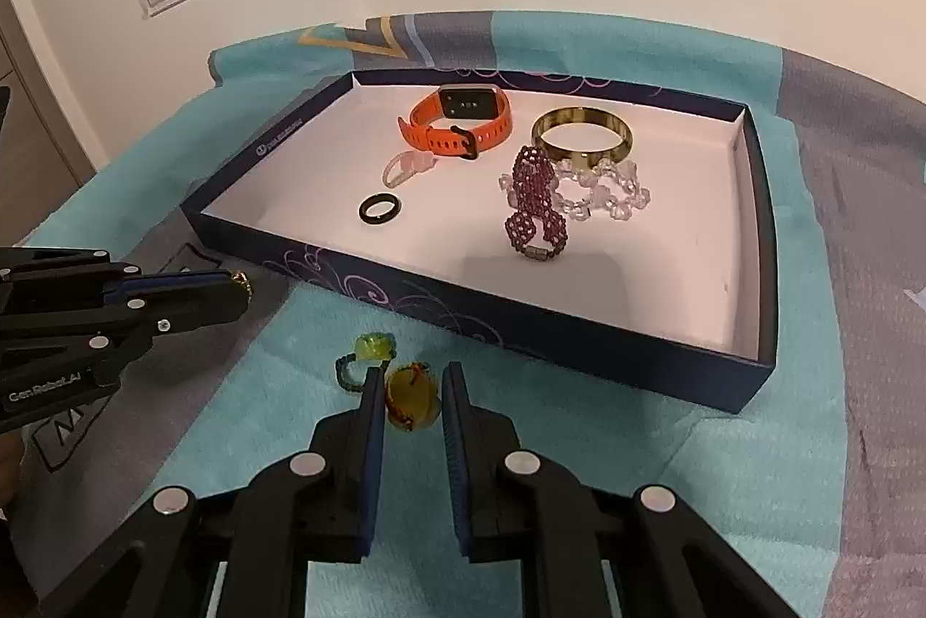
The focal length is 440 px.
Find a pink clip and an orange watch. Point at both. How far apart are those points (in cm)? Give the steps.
Pink clip: pixel (413, 160), depth ≈ 26.4 cm
Orange watch: pixel (462, 101), depth ≈ 28.4 cm
Difference in the image plane ≈ 5.8 cm
Depth difference = 28.4 - 26.4 = 2.0 cm
Total distance = √(difference in the image plane² + depth difference²) = √(5.8² + 2.0²) = 6.1 cm
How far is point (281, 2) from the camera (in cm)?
46.0
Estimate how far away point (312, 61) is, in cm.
47.2
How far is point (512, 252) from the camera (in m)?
0.198
